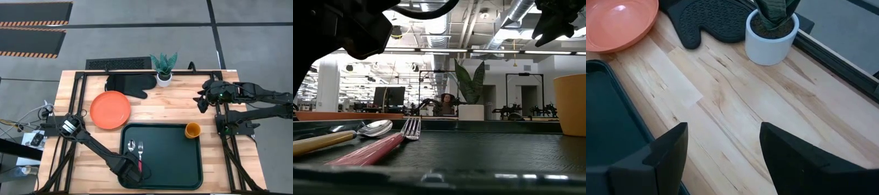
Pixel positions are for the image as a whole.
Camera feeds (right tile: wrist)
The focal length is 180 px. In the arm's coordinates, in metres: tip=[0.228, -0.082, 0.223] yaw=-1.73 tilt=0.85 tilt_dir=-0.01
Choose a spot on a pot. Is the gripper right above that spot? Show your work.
Pot: at (768, 46)
Going straight down, the gripper lands at: (734, 172)
Offset right in the image ≈ 0.079 m
Offset up in the image ≈ 0.210 m
Image right, in the arm's axes = (cos(yaw), sin(yaw)) = (cos(-1.73), sin(-1.73)) = (-0.159, -0.987)
Image up, in the arm's axes = (-sin(yaw), cos(yaw)) = (0.987, -0.159)
Move = offset right · image right + offset up · image up = 0.079 · (-0.159, -0.987) + 0.210 · (0.987, -0.159) = (0.195, -0.111) m
Goal = tip + move = (0.228, -0.082) + (0.195, -0.111) = (0.423, -0.193) m
Length of the move = √(0.195² + (-0.111)²) = 0.224 m
Lined up (within 0.02 m)? 0.224 ≥ 0.02, so no
